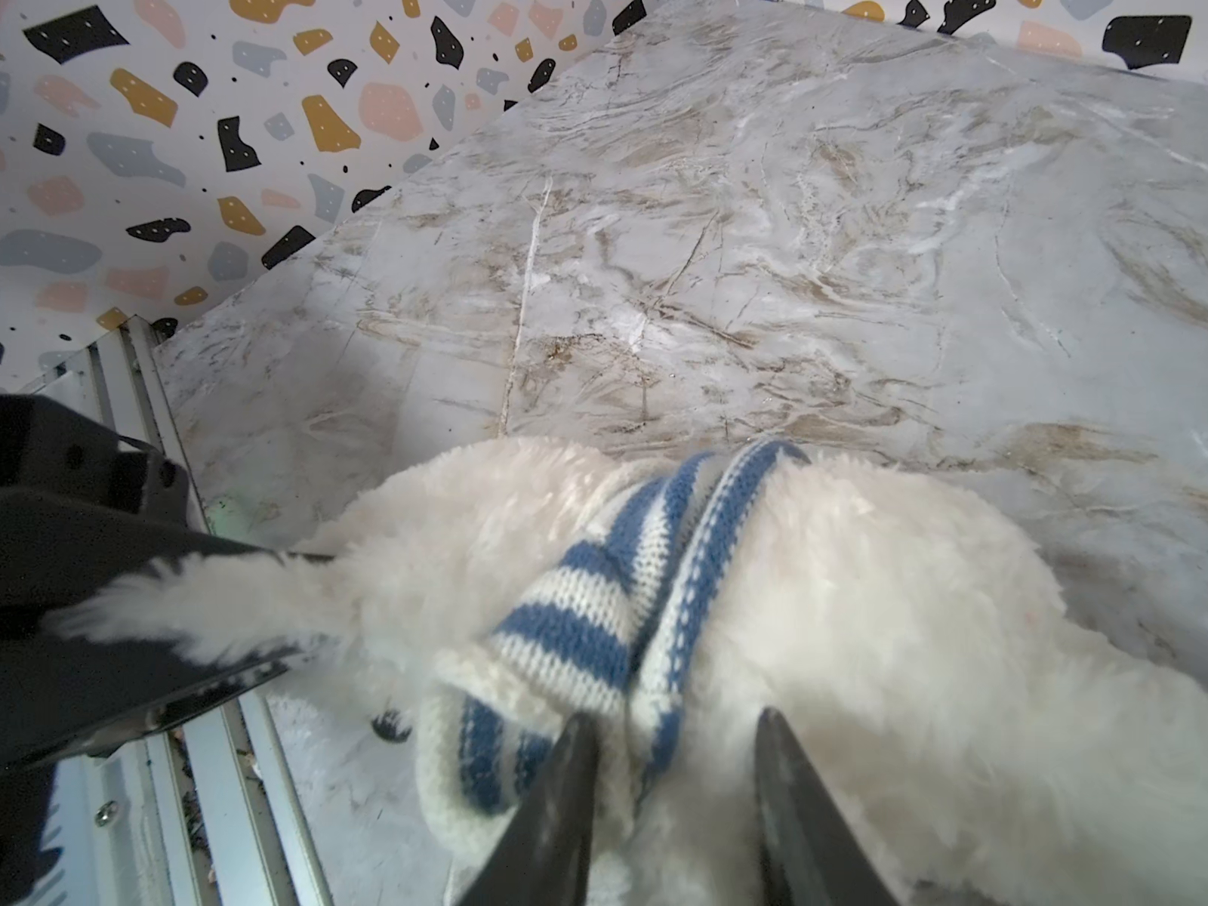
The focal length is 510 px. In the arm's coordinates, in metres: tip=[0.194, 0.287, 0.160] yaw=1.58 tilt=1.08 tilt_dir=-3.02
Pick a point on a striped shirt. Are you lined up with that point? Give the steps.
Striped shirt: at (582, 620)
Where the gripper would land if lowered straight down: (670, 738)
Gap right in the picture ~ -0.013 m
Gap up in the picture ~ 0.017 m
Picture right, in the arm's axes = (cos(yaw), sin(yaw)) = (cos(1.58), sin(1.58)) = (-0.009, 1.000)
Picture up, in the arm's axes = (-sin(yaw), cos(yaw)) = (-1.000, -0.009)
Move = gap right * picture right + gap up * picture up = -0.013 * (-0.009, 1.000) + 0.017 * (-1.000, -0.009) = (-0.017, -0.013) m
Target = tip + move = (0.194, 0.287) + (-0.017, -0.013) = (0.177, 0.274) m
Distance to move = sqrt((-0.017)**2 + (-0.013)**2) = 0.021 m
Lined up (within 0.02 m)? 0.021 >= 0.02, so no
